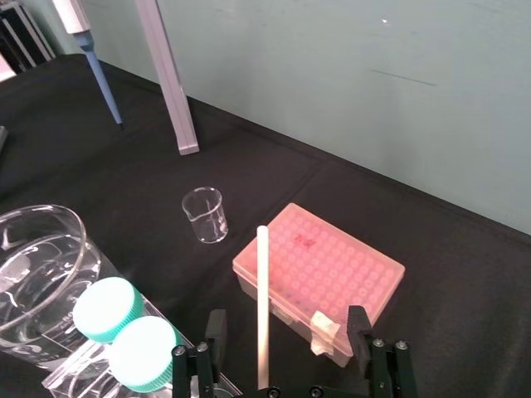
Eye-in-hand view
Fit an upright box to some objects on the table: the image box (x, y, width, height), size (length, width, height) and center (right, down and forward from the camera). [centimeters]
small glass beaker: [182, 187, 46, 57]; [3.9, 3.8, 5.1]; [-6.1, 1.9, 34.2] cm

